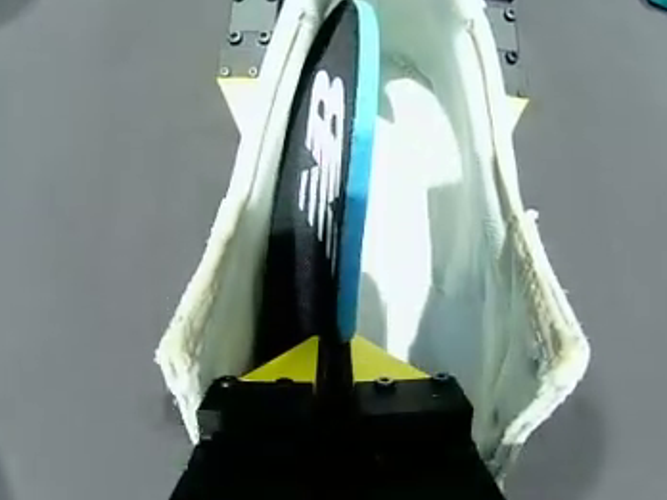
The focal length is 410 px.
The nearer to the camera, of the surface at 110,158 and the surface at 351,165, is the surface at 351,165.
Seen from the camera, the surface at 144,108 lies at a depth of twenty centimetres.
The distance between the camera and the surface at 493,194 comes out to ten centimetres.
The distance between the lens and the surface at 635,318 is seventeen centimetres.
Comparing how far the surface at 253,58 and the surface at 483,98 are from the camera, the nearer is the surface at 483,98.
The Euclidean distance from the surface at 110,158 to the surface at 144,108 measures three centimetres.
